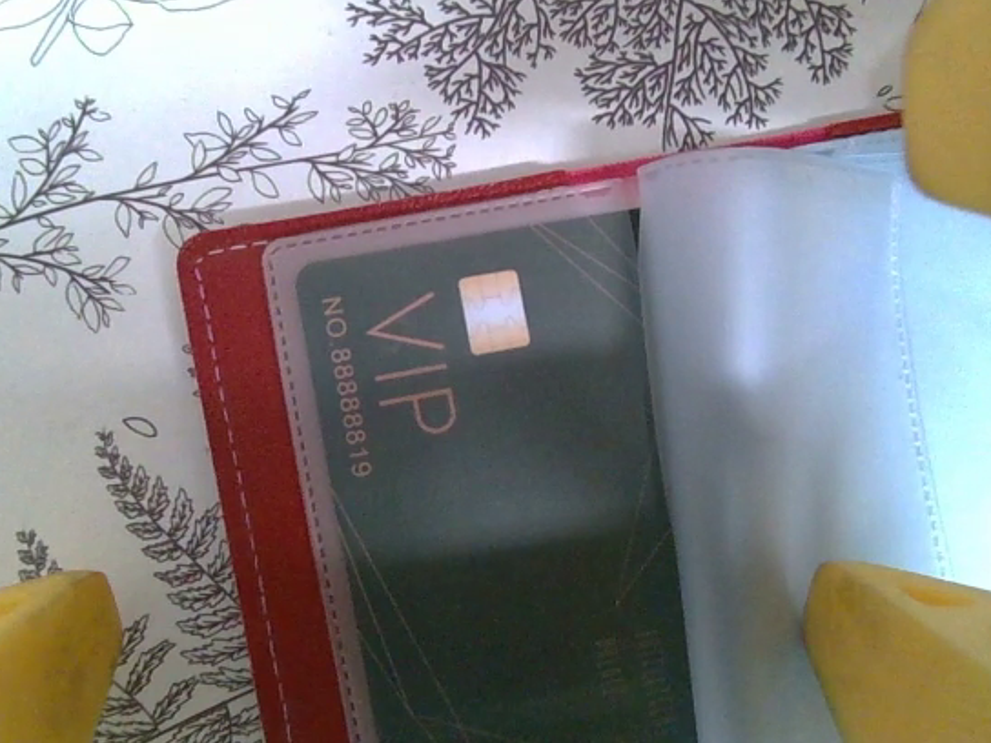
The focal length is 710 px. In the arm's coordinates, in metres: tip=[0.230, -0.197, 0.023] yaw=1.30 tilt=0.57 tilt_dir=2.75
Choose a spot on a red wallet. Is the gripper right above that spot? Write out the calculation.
Red wallet: pixel (299, 610)
Spot straight below the gripper: (457, 585)
Offset right in the image: about -0.023 m
Offset up in the image: about -0.003 m
Image right, in the arm's axes = (cos(yaw), sin(yaw)) = (cos(1.30), sin(1.30)) = (0.267, 0.964)
Image up, in the arm's axes = (-sin(yaw), cos(yaw)) = (-0.964, 0.267)
Move = offset right * image right + offset up * image up = -0.023 * (0.267, 0.964) + (-0.003) * (-0.964, 0.267) = (-0.003, -0.023) m
Target = tip + move = (0.230, -0.197) + (-0.003, -0.023) = (0.227, -0.220) m
Length of the move = sqrt((-0.003)^2 + (-0.023)^2) = 0.023 m
Lined up (within 0.02 m)? 0.023 >= 0.02, so no
